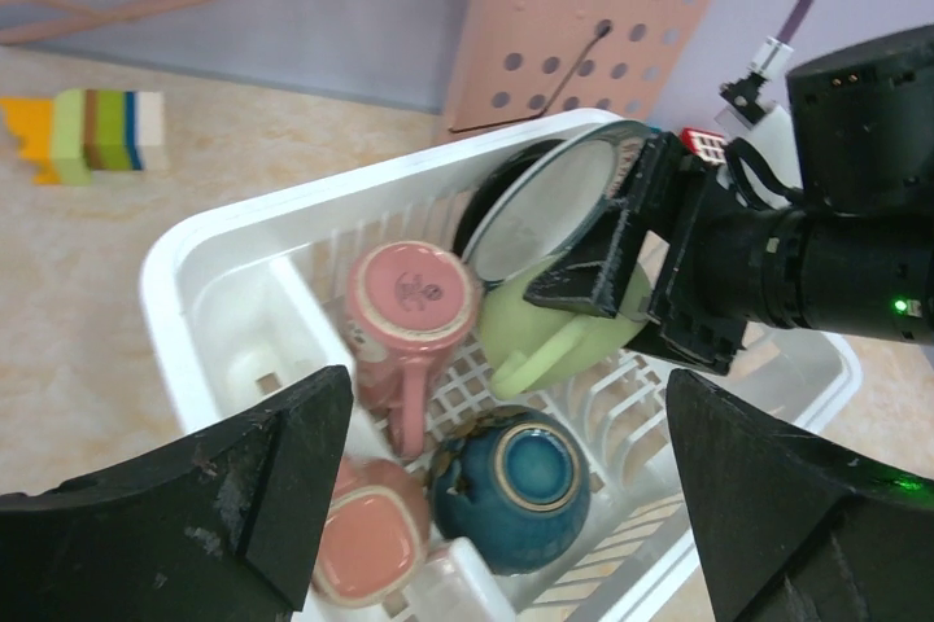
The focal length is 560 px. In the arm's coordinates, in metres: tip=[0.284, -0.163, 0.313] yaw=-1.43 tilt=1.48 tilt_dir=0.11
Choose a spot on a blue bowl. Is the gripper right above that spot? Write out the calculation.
Blue bowl: pixel (509, 486)
Where the gripper would land: (402, 522)
Gap right in the image: about 0.077 m
Gap up in the image: about 0.044 m
Image right, in the arm's axes = (cos(yaw), sin(yaw)) = (cos(-1.43), sin(-1.43)) = (0.140, -0.990)
Image up, in the arm's axes = (-sin(yaw), cos(yaw)) = (0.990, 0.140)
Move = gap right * image right + gap up * image up = 0.077 * (0.140, -0.990) + 0.044 * (0.990, 0.140) = (0.054, -0.070) m
Goal = tip + move = (0.284, -0.163) + (0.054, -0.070) = (0.338, -0.233) m
Length of the move = sqrt(0.054^2 + (-0.070)^2) = 0.088 m
Lined up (within 0.02 m)? 0.088 >= 0.02, so no
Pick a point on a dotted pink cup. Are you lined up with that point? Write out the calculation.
Dotted pink cup: pixel (413, 294)
Where the gripper would land: (402, 522)
Gap right in the image: about -0.005 m
Gap up in the image: about 0.143 m
Image right, in the arm's axes = (cos(yaw), sin(yaw)) = (cos(-1.43), sin(-1.43)) = (0.140, -0.990)
Image up, in the arm's axes = (-sin(yaw), cos(yaw)) = (0.990, 0.140)
Move = gap right * image right + gap up * image up = -0.005 * (0.140, -0.990) + 0.143 * (0.990, 0.140) = (0.141, 0.025) m
Goal = tip + move = (0.284, -0.163) + (0.141, 0.025) = (0.425, -0.138) m
Length of the move = sqrt(0.141^2 + 0.025^2) = 0.143 m
Lined up (within 0.02 m)? 0.143 >= 0.02, so no
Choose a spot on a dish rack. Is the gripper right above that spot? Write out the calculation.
Dish rack: pixel (245, 268)
Where the gripper would land: (402, 522)
Gap right in the image: about -0.108 m
Gap up in the image: about 0.151 m
Image right, in the arm's axes = (cos(yaw), sin(yaw)) = (cos(-1.43), sin(-1.43)) = (0.140, -0.990)
Image up, in the arm's axes = (-sin(yaw), cos(yaw)) = (0.990, 0.140)
Move = gap right * image right + gap up * image up = -0.108 * (0.140, -0.990) + 0.151 * (0.990, 0.140) = (0.134, 0.128) m
Goal = tip + move = (0.284, -0.163) + (0.134, 0.128) = (0.418, -0.035) m
Length of the move = sqrt(0.134^2 + 0.128^2) = 0.185 m
Lined up (within 0.02 m)? 0.185 >= 0.02, so no
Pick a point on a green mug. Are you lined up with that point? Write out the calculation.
Green mug: pixel (542, 344)
Where the gripper would land: (402, 522)
Gap right in the image: about 0.074 m
Gap up in the image: about 0.111 m
Image right, in the arm's axes = (cos(yaw), sin(yaw)) = (cos(-1.43), sin(-1.43)) = (0.140, -0.990)
Image up, in the arm's axes = (-sin(yaw), cos(yaw)) = (0.990, 0.140)
Move = gap right * image right + gap up * image up = 0.074 * (0.140, -0.990) + 0.111 * (0.990, 0.140) = (0.120, -0.058) m
Goal = tip + move = (0.284, -0.163) + (0.120, -0.058) = (0.404, -0.221) m
Length of the move = sqrt(0.120^2 + (-0.058)^2) = 0.133 m
Lined up (within 0.02 m)? 0.133 >= 0.02, so no
